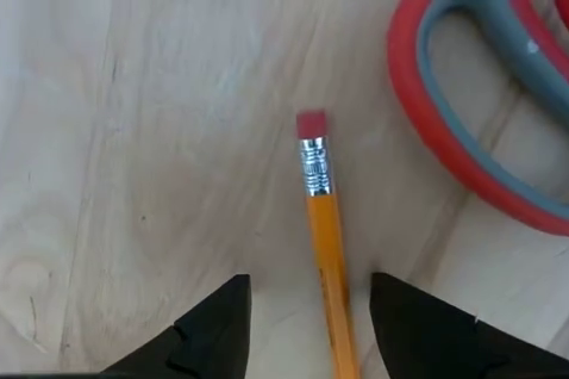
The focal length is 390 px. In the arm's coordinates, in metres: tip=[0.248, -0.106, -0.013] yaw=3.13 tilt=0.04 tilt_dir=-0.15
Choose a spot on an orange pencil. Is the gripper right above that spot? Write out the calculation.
Orange pencil: pixel (312, 119)
Spot straight below the gripper: (308, 285)
Gap right in the picture ≈ -0.001 m
Gap up in the picture ≈ 0.046 m
Picture right, in the arm's axes = (cos(yaw), sin(yaw)) = (cos(3.13), sin(3.13)) = (-1.000, 0.012)
Picture up, in the arm's axes = (-sin(yaw), cos(yaw)) = (-0.012, -1.000)
Move = gap right × picture right + gap up × picture up = -0.001 × (-1.000, 0.012) + 0.046 × (-0.012, -1.000) = (0.000, -0.046) m
Target = tip + move = (0.248, -0.106) + (0.000, -0.046) = (0.248, -0.152) m
Length of the move = √(0.000² + (-0.046)²) = 0.046 m
Lined up (within 0.02 m)? 0.046 ≥ 0.02, so no
